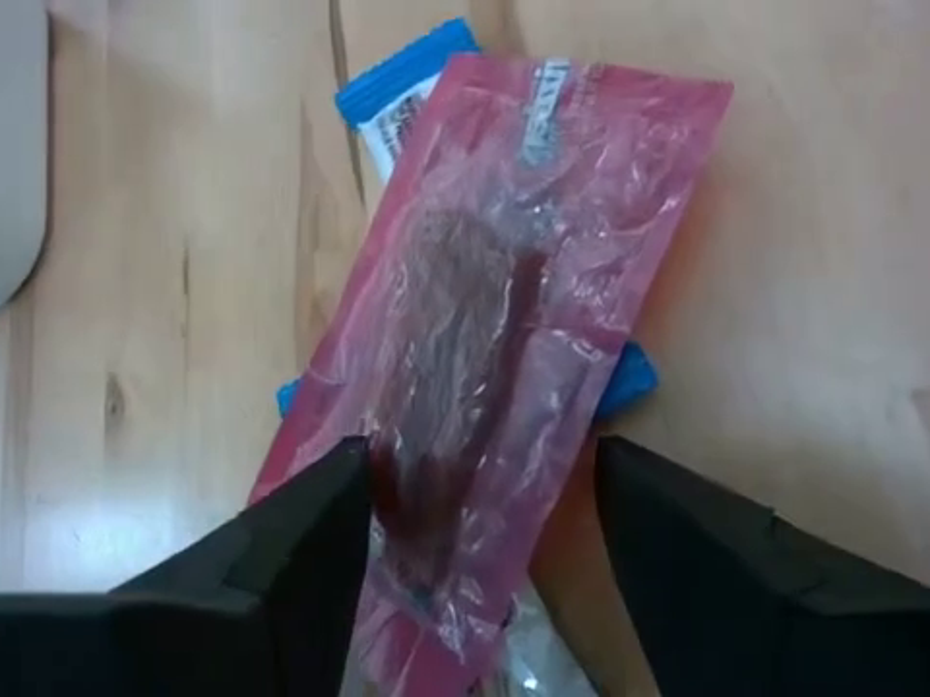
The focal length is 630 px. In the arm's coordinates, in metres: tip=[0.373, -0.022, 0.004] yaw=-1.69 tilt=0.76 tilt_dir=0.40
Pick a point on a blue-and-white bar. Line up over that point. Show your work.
Blue-and-white bar: at (394, 97)
Spot straight below the gripper: (487, 463)
Offset right in the image ~ -0.018 m
Offset up in the image ~ 0.080 m
Image right, in the arm's axes = (cos(yaw), sin(yaw)) = (cos(-1.69), sin(-1.69)) = (-0.119, -0.993)
Image up, in the arm's axes = (-sin(yaw), cos(yaw)) = (0.993, -0.119)
Move = offset right * image right + offset up * image up = -0.018 * (-0.119, -0.993) + 0.080 * (0.993, -0.119) = (0.082, 0.008) m
New position = tip + move = (0.373, -0.022) + (0.082, 0.008) = (0.455, -0.014) m
Distance to move = sqrt(0.082**2 + 0.008**2) = 0.082 m
Already lined up (within 0.02 m)? 0.082 >= 0.02, so no
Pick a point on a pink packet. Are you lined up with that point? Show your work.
Pink packet: at (481, 332)
Spot straight below the gripper: (487, 463)
Offset right in the image ~ 0.001 m
Offset up in the image ~ 0.022 m
Image right, in the arm's axes = (cos(yaw), sin(yaw)) = (cos(-1.69), sin(-1.69)) = (-0.119, -0.993)
Image up, in the arm's axes = (-sin(yaw), cos(yaw)) = (0.993, -0.119)
Move = offset right * image right + offset up * image up = 0.001 * (-0.119, -0.993) + 0.022 * (0.993, -0.119) = (0.022, -0.004) m
New position = tip + move = (0.373, -0.022) + (0.022, -0.004) = (0.395, -0.026) m
Distance to move = sqrt(0.022**2 + (-0.004)**2) = 0.022 m
Lined up (within 0.02 m)? 0.022 >= 0.02, so no
